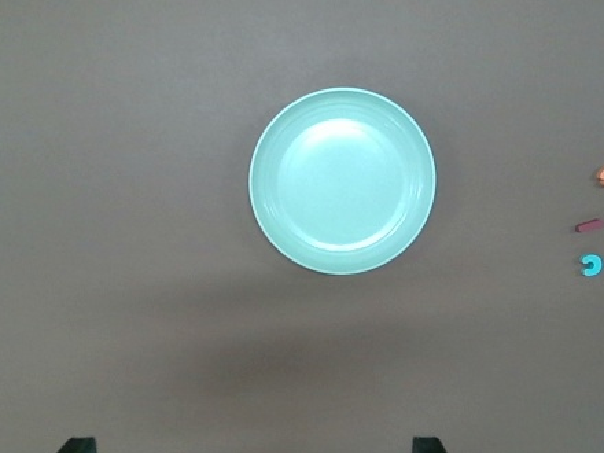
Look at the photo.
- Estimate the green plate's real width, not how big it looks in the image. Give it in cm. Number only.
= 19.7
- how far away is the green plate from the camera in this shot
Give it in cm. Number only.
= 57.9
